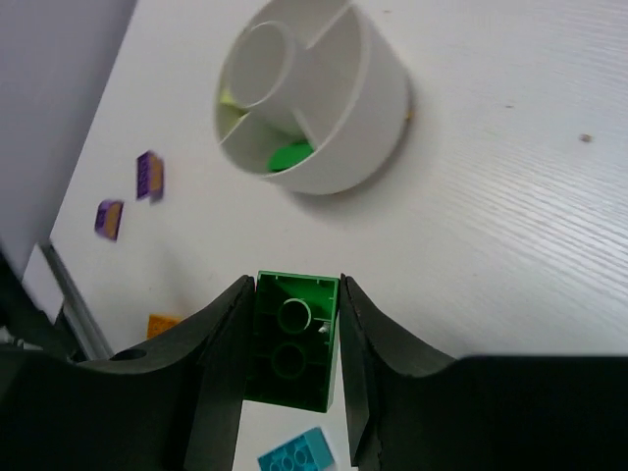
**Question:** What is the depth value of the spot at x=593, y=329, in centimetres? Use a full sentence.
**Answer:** The z-distance from the camera to the spot at x=593, y=329 is 23.5 centimetres.

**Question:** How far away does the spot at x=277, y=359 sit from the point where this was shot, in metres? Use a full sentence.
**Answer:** The spot at x=277, y=359 has a depth from the camera of 0.138 metres.

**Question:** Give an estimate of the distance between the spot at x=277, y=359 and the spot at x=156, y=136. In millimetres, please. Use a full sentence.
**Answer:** In the real scene, the spot at x=277, y=359 and the spot at x=156, y=136 are separated by 507 millimetres, point to point.

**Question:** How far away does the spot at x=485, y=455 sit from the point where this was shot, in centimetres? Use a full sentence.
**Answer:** The camera is separated from the spot at x=485, y=455 by 3.2 centimetres.

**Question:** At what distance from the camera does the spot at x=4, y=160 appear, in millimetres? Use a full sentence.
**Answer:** The camera is separated from the spot at x=4, y=160 by 670 millimetres.

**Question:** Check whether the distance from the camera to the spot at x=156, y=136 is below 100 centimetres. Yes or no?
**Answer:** yes

